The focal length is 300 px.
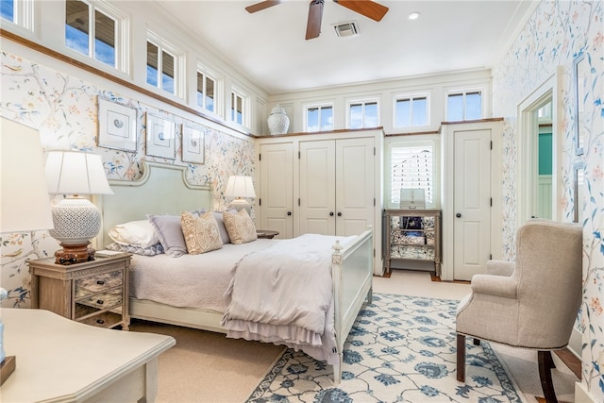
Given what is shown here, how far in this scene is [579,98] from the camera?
2.02 metres

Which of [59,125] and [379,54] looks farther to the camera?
[379,54]

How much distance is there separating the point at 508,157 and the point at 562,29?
169cm

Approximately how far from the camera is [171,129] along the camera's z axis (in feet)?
10.9

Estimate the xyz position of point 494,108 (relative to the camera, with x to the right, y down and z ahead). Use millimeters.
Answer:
(2802, -1356, 4320)

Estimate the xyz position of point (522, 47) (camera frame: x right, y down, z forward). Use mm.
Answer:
(2409, -1682, 3254)

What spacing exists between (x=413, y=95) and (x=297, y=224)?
2860 millimetres

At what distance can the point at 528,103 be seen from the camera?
2992mm

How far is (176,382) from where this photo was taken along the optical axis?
1842mm

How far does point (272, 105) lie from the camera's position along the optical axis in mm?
5598

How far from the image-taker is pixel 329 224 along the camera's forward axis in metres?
4.76

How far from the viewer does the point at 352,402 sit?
1654 mm

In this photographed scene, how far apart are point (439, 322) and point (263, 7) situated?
3.24m

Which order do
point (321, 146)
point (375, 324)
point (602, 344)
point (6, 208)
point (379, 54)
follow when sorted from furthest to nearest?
point (321, 146), point (379, 54), point (375, 324), point (602, 344), point (6, 208)

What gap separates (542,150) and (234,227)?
4125 millimetres

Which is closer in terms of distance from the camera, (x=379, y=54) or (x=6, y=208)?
(x=6, y=208)

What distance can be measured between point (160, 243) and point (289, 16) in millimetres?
2668

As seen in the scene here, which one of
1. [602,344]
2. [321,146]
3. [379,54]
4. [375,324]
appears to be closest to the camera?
[602,344]

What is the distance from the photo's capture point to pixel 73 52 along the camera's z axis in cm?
236

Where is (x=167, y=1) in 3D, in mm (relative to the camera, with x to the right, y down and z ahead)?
(-1345, -2001, 2977)

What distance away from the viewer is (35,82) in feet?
6.87

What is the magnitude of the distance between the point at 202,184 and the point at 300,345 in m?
2.57

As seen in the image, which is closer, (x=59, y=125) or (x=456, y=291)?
(x=59, y=125)
